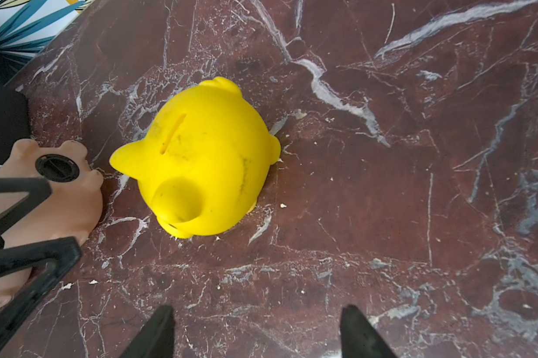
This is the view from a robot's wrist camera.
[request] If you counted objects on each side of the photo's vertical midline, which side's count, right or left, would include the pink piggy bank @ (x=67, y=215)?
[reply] left
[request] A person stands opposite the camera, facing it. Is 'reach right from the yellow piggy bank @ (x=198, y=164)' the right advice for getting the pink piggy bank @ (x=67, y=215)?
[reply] yes
